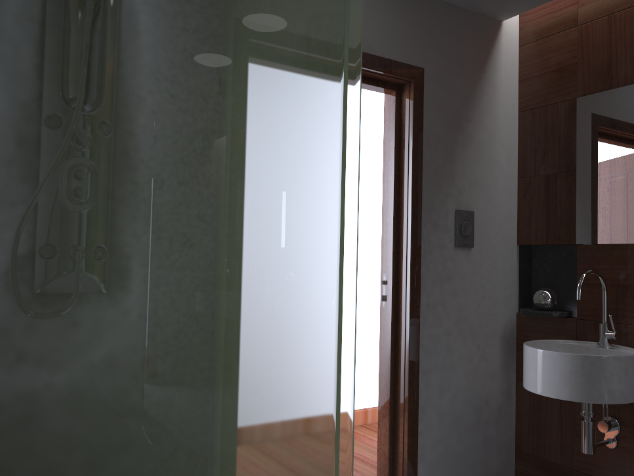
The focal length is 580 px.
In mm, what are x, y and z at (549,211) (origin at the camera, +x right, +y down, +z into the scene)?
(1045, -121, 2610)

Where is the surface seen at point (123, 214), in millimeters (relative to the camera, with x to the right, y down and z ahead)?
(-349, -43, 1053)

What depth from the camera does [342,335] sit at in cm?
130

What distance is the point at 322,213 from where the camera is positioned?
4.20 ft

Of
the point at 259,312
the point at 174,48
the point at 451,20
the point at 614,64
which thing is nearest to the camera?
the point at 174,48

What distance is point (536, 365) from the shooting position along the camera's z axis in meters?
2.16

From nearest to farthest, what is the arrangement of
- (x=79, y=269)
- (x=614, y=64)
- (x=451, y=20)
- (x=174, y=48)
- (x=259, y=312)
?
(x=79, y=269), (x=174, y=48), (x=259, y=312), (x=614, y=64), (x=451, y=20)

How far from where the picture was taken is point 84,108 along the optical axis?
3.35ft

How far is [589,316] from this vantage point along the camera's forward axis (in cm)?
242

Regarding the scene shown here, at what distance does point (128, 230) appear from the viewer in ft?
3.47

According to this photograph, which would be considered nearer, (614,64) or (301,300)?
(301,300)

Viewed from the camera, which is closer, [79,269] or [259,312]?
[79,269]

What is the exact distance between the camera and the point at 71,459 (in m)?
1.00

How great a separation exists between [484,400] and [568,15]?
1757mm

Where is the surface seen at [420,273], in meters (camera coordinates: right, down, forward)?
(0.43, 0.15, 2.42)

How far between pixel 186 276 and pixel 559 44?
87.0 inches

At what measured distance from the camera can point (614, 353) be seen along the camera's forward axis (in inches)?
88.4

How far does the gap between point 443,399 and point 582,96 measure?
56.4 inches

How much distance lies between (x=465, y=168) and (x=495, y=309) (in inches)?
26.1

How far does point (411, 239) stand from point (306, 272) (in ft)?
3.99

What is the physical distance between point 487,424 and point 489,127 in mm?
1349

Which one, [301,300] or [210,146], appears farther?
[301,300]

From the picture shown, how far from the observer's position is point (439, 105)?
2.50 metres
